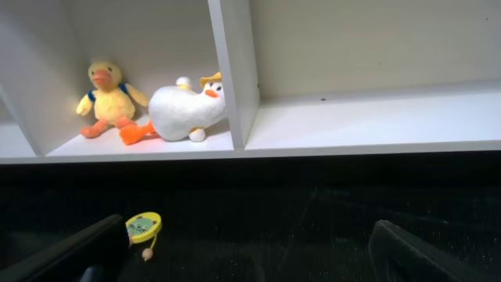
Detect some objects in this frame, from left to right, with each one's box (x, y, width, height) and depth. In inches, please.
white shelf: [45, 120, 188, 41], 14.8 in
yellow plush duck: [76, 61, 73, 77], 16.6 in
white plush duck: [120, 72, 106, 73], 13.7 in
yellow rattle drum: [126, 212, 36, 50], 12.9 in
white shelf: [246, 82, 255, 73], 12.9 in

